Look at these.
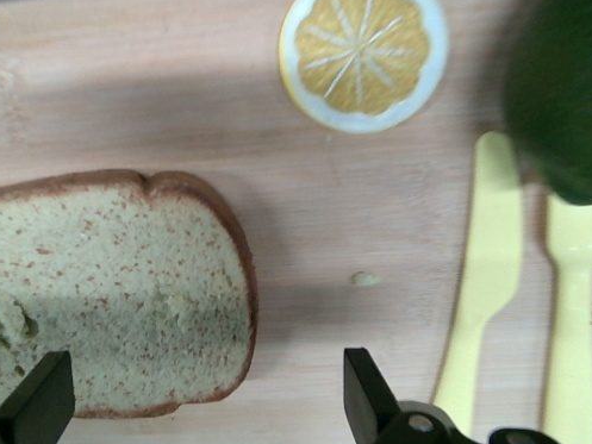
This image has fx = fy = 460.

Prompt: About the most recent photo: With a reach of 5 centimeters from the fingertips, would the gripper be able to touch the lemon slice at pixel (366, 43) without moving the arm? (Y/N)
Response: N.

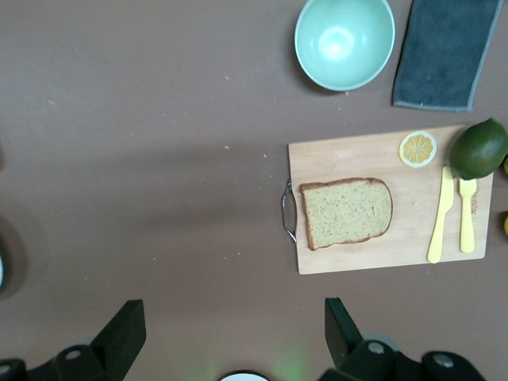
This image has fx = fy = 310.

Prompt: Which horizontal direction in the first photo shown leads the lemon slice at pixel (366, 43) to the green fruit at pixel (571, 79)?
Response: Right.

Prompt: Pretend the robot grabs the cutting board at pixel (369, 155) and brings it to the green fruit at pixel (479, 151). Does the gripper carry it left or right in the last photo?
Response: Right.

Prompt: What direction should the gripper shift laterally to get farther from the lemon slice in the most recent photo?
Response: Left.

